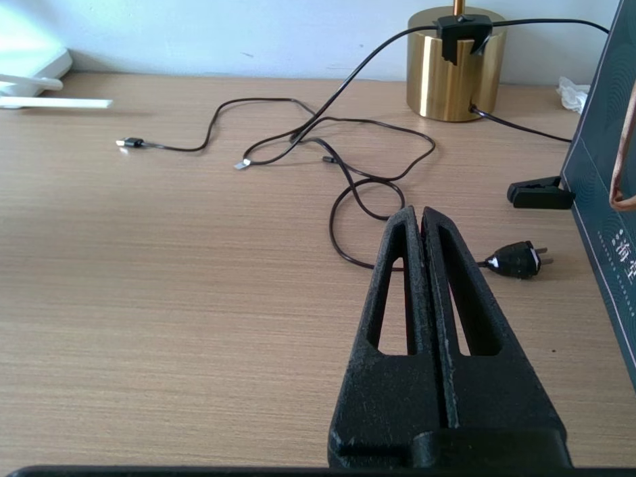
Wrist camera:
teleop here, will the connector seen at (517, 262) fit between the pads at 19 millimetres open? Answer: no
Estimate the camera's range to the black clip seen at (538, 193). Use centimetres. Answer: 43.8
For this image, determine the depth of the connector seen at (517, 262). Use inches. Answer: 14.6
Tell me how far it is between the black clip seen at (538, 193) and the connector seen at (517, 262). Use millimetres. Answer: 104
